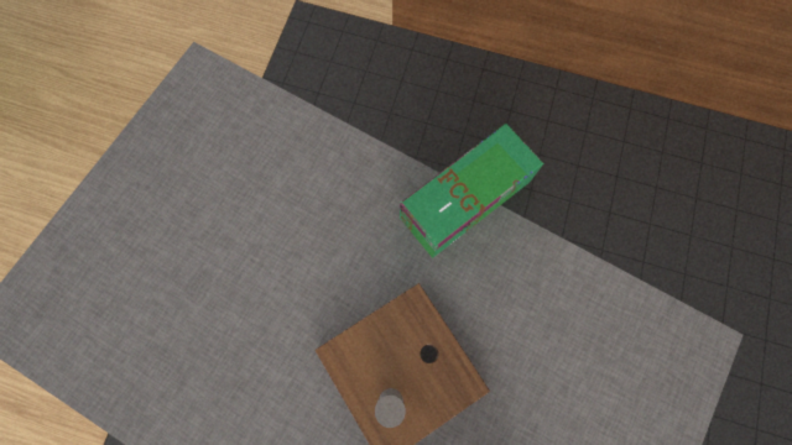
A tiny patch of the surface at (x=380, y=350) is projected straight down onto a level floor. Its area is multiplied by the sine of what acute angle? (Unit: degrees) 90 degrees.
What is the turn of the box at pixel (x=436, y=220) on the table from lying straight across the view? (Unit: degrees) 38 degrees.
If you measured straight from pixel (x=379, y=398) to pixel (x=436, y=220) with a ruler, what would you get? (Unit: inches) 4 inches.
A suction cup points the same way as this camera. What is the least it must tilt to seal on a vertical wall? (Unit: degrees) 74 degrees.
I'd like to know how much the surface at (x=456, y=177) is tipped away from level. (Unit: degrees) 0 degrees.
